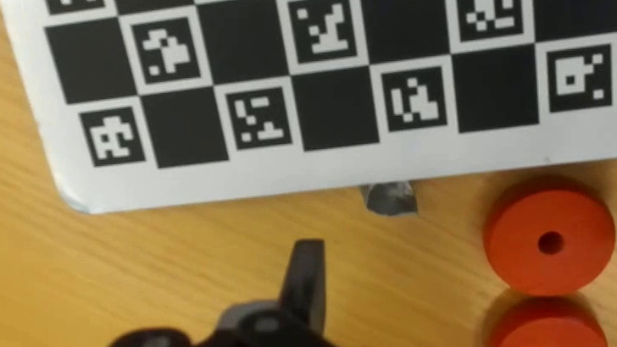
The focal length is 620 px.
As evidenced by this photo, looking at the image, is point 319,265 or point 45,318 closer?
point 319,265

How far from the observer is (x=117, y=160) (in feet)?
0.57

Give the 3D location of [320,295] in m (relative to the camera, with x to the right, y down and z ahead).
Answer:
(0.003, 0.027, 0.138)

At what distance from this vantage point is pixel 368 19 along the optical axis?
14.9 centimetres

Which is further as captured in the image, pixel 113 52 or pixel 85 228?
pixel 85 228

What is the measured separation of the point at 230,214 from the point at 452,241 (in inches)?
2.72

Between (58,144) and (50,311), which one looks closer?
(58,144)

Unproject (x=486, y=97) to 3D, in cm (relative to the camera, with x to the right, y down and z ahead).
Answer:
(4.4, -1.9, 14.9)

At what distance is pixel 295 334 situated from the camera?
0.11 metres

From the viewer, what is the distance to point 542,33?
0.14 meters

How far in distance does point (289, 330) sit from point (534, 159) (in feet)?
0.26

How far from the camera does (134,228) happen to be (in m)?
0.20

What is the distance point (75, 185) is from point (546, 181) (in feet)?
0.43

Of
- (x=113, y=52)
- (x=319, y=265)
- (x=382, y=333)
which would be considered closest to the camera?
(x=319, y=265)

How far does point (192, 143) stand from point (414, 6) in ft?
0.22

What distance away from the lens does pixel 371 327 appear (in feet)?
0.67

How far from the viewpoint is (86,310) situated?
220mm

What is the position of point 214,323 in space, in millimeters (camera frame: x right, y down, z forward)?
(-31, 51, 214)

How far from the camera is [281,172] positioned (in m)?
0.17

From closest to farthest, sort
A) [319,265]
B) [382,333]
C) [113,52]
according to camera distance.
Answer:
[319,265] → [113,52] → [382,333]

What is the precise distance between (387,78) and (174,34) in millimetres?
54

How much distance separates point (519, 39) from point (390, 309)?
98 millimetres

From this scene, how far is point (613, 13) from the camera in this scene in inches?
5.42
